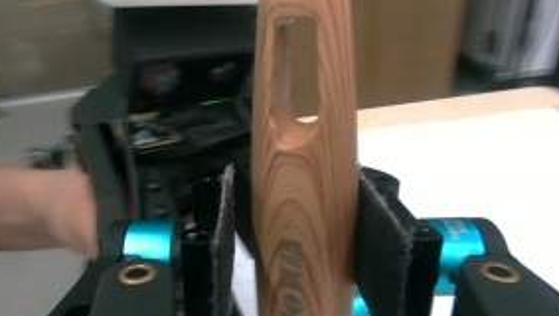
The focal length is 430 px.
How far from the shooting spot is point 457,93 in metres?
2.133

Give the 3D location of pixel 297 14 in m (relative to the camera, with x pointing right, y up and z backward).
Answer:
(0.003, 0.024, -0.075)

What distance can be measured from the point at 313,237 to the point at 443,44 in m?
1.986

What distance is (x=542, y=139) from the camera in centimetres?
49.6

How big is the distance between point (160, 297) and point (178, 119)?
0.104 meters

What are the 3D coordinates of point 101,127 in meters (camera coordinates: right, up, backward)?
(-0.062, 0.011, -0.147)

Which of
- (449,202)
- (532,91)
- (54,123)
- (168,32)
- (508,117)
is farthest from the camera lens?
(54,123)

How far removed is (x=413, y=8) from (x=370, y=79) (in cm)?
32.2

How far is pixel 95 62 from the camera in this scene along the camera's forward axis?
99.80 inches

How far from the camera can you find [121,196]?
0.139m

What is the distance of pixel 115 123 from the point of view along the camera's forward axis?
0.481 ft

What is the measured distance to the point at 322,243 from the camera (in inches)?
3.33

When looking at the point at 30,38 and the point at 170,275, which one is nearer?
the point at 170,275

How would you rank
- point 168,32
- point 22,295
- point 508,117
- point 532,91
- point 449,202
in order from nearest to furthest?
1. point 168,32
2. point 449,202
3. point 508,117
4. point 532,91
5. point 22,295

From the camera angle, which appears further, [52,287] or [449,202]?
[52,287]

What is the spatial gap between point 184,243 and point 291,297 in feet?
0.092

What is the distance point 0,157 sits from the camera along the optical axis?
194.7cm

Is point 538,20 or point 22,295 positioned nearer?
point 22,295

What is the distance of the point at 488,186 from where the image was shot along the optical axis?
0.427 meters

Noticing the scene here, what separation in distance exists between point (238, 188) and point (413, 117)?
0.487m

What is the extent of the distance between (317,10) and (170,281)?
50mm

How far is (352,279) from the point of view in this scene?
3.61 inches

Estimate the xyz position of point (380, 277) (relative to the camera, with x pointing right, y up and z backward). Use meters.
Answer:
(0.019, -0.023, -0.082)
